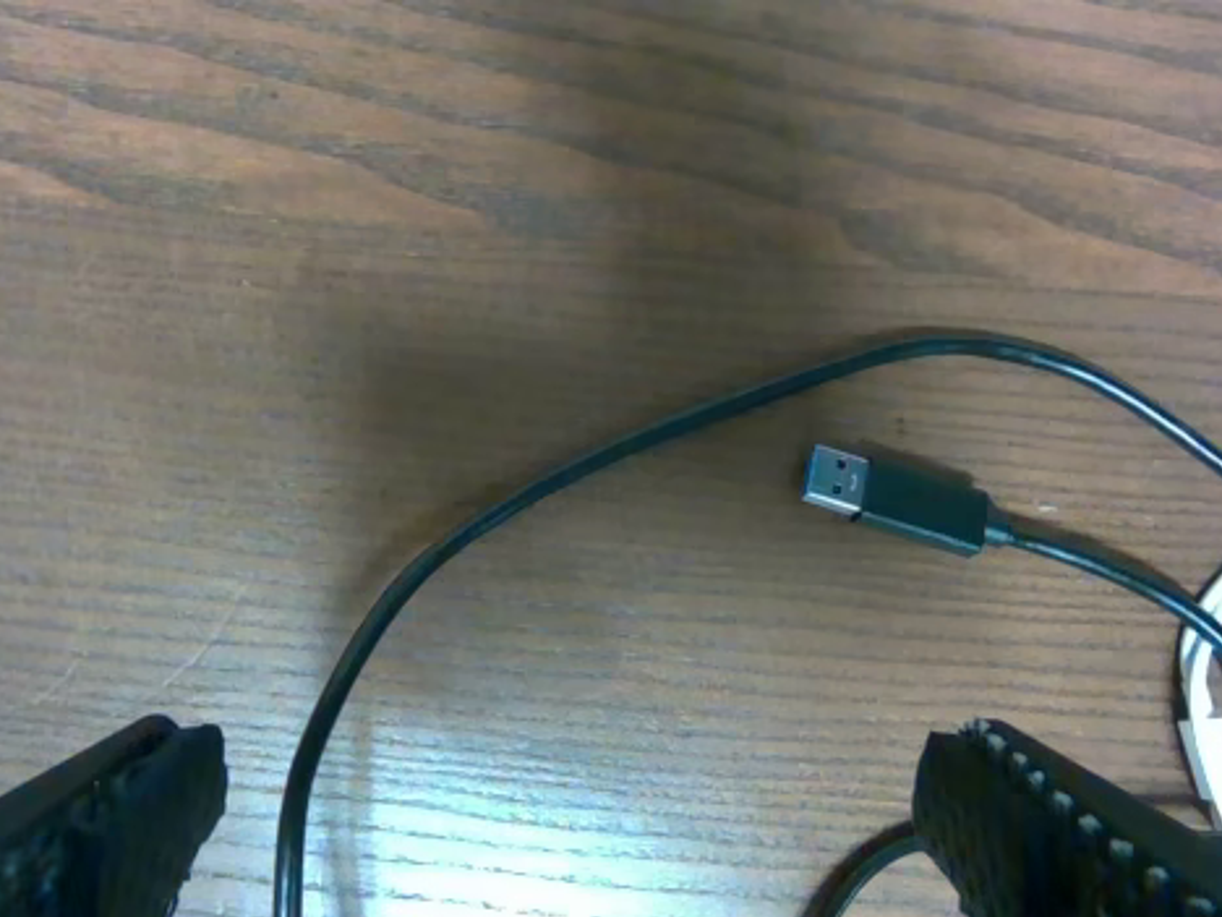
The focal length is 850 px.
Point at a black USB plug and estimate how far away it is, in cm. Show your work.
Position in the image: (886, 495)
Edge pixels: (807, 468), (991, 528)
Span in the image = sqrt((991 - 807)^2 + (528 - 468)^2) = 194 px
True span: about 4.2 cm
Distance from the camera = focal length * true span / span in the image = 850 * 4.2 / 194 = 18.4 cm
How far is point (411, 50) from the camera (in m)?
0.189
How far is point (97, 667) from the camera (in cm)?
17.1
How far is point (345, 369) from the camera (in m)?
0.181
